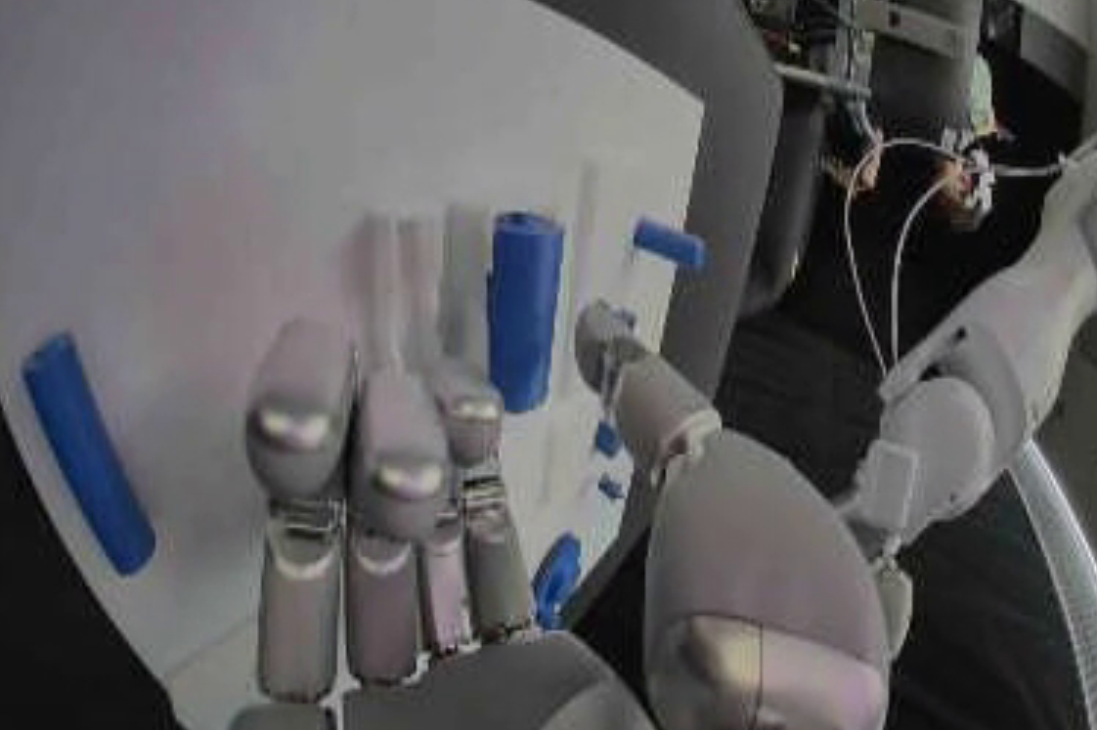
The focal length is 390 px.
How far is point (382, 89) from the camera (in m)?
0.093
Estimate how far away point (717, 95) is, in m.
0.275
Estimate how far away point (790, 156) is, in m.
1.045
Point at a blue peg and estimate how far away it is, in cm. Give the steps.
Pixel: (523, 309)
Opposite edges: (488, 309), (555, 316)
Size in pixels = √((555 − 488)² + (316 − 309)²) = 67 px
Actual size ≈ 2.4 cm
Depth = focal length × actual size / size in pixels = 390 × 2.4 / 67 = 14.0 cm
